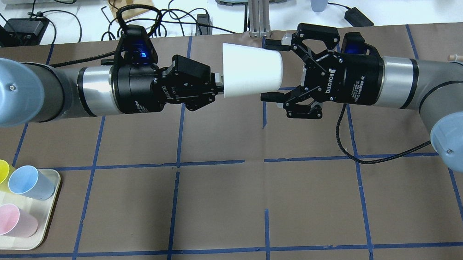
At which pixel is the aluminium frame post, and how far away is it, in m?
(259, 9), 0.970 m
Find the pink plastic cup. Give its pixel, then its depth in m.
(8, 219), 0.811 m
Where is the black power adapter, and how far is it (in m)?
(352, 15), 1.168 m
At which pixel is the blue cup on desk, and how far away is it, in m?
(318, 6), 1.188 m
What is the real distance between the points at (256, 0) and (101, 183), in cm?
68.2
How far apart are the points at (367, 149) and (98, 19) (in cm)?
112.4
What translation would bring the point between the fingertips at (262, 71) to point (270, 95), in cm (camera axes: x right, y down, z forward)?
1.2, 3.1, 2.7
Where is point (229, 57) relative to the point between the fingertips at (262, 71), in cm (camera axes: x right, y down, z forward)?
-4.7, -0.3, -5.6
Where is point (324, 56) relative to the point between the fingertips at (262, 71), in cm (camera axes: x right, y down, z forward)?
8.9, -1.3, -3.2
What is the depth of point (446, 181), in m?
0.835
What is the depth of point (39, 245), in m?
0.816
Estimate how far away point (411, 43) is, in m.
1.027
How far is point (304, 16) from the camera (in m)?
1.205
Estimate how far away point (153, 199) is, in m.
0.856
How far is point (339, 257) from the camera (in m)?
0.768
